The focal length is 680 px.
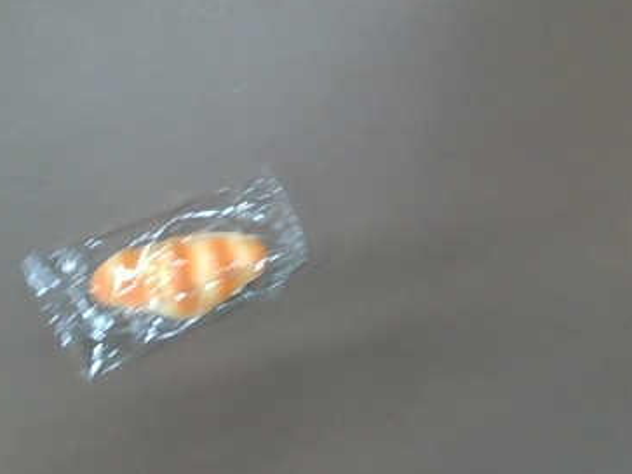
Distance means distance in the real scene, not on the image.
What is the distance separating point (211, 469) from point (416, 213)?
10.30 inches

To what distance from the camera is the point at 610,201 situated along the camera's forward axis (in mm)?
552

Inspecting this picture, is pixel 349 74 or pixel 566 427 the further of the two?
pixel 566 427

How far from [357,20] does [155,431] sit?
0.35 metres

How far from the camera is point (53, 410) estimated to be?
20.04 inches

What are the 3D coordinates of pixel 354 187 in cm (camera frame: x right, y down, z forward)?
(2.9, -3.7, 52.2)

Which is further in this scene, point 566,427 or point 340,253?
point 566,427

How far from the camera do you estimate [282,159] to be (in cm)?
51.3

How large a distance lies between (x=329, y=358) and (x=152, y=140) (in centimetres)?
21.5

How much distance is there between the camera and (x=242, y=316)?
0.52 metres

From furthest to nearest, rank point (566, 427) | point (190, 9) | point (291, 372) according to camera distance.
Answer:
point (566, 427), point (291, 372), point (190, 9)

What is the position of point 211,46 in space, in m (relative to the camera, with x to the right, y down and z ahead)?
(-0.076, -0.138, 0.498)

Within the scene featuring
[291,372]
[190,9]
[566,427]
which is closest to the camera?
[190,9]

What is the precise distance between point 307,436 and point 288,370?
0.192 feet

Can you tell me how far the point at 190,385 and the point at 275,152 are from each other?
0.631 ft

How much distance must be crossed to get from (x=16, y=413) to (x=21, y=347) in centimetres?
5.3

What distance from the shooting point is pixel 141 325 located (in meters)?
0.50

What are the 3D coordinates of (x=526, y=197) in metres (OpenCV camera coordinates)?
(0.166, -0.030, 0.542)

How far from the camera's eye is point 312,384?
1.751ft

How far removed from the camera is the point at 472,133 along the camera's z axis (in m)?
0.53

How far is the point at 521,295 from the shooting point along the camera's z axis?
550 millimetres

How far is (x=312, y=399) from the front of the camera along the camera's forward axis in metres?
0.54
